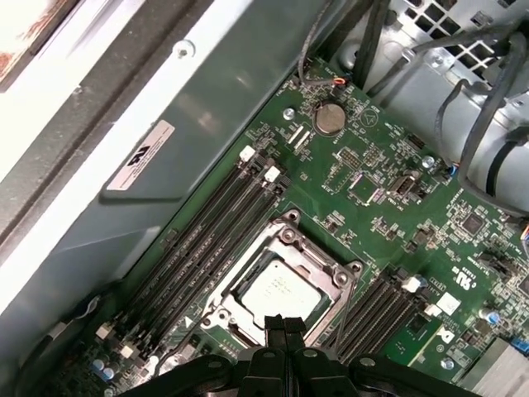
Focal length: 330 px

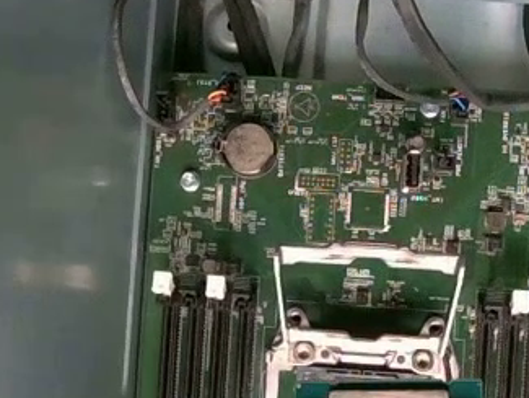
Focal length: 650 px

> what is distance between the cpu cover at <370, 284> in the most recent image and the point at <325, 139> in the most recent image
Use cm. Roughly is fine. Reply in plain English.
~6 centimetres
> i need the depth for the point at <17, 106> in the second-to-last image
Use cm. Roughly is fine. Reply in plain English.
The depth is 24 centimetres.
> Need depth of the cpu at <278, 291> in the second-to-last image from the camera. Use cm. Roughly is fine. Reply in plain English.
The cpu at <278, 291> in the second-to-last image sits about 22 centimetres away.
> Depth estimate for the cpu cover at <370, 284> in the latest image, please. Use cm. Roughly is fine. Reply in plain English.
The camera is 25 centimetres from the cpu cover at <370, 284> in the latest image.
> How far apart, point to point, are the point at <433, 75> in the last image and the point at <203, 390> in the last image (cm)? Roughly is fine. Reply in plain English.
About 16 centimetres apart.
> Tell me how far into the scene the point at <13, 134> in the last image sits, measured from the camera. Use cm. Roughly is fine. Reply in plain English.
I'd estimate 18 centimetres.
